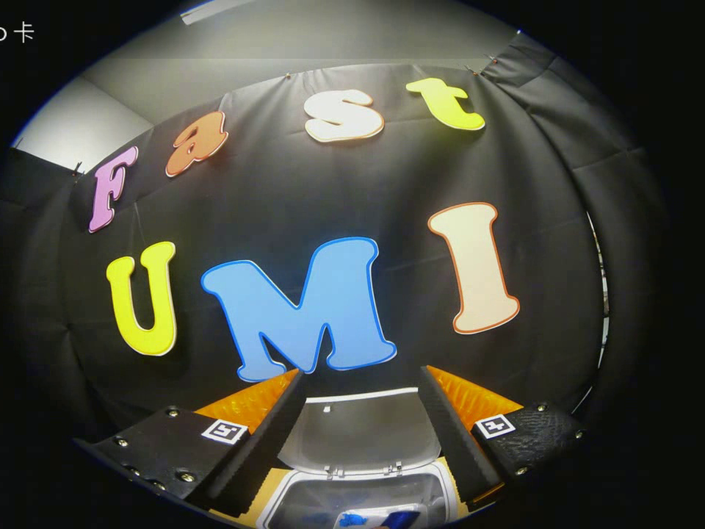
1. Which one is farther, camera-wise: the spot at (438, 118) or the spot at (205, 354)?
The spot at (438, 118)
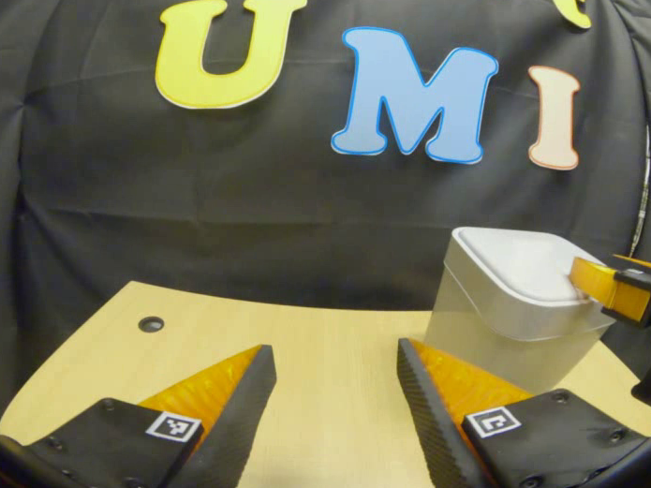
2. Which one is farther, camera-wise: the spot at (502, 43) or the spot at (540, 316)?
The spot at (502, 43)
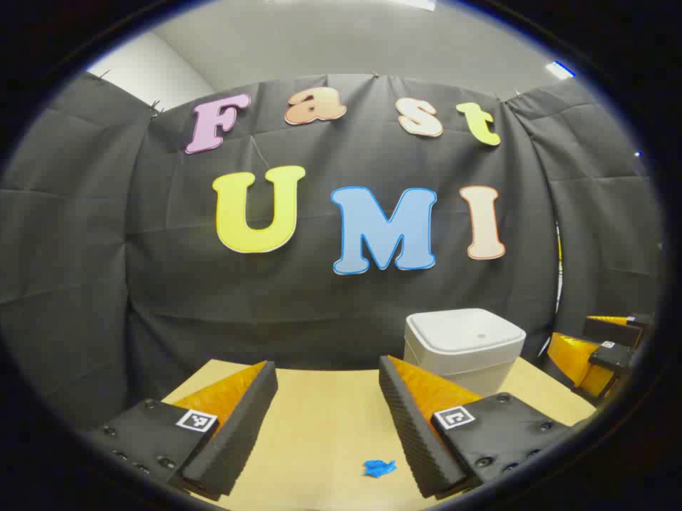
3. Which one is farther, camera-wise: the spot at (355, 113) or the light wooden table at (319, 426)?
The spot at (355, 113)
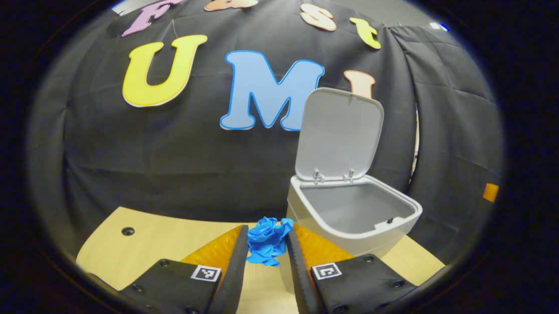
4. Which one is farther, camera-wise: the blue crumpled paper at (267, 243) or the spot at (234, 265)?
The blue crumpled paper at (267, 243)
